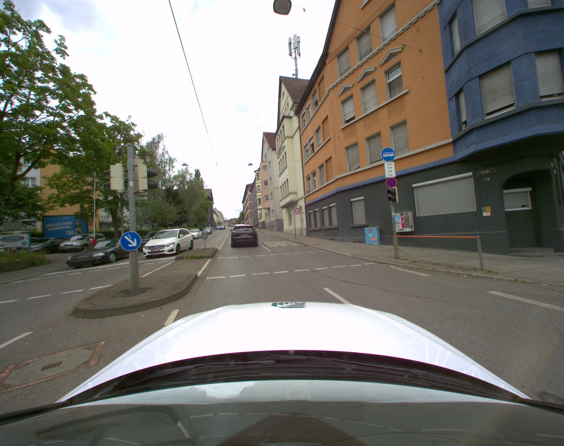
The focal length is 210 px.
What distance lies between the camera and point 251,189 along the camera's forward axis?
255 feet

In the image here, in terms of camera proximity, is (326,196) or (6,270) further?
(326,196)

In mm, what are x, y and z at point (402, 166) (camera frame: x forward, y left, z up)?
(11636, -6409, 3009)

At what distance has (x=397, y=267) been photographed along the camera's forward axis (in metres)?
7.30

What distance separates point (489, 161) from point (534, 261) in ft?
13.2

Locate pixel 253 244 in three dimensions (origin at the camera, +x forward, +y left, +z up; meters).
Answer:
(14.93, 2.30, -1.55)

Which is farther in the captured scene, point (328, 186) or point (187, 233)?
point (328, 186)

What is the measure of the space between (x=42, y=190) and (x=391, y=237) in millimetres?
33936

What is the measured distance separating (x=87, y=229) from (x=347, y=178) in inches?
1072

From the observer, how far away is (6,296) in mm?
6097

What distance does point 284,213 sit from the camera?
31391 mm

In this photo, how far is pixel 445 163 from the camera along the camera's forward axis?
9.94m

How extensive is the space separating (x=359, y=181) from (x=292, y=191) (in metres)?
11.7

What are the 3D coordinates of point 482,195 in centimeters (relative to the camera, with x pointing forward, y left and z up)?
(897, -833, 112)

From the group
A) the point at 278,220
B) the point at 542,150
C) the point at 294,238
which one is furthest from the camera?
the point at 278,220

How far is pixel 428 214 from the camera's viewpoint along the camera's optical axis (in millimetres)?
10776

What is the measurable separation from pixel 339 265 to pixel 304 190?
15571 millimetres

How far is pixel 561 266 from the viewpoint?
6407 millimetres

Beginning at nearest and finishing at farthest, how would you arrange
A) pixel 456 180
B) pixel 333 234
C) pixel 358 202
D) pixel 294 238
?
pixel 456 180 → pixel 358 202 → pixel 333 234 → pixel 294 238

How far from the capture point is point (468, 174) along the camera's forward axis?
934cm

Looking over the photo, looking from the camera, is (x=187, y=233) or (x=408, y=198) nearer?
(x=408, y=198)

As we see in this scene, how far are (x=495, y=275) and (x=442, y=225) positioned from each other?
488 cm

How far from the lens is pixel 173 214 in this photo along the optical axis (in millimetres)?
33500
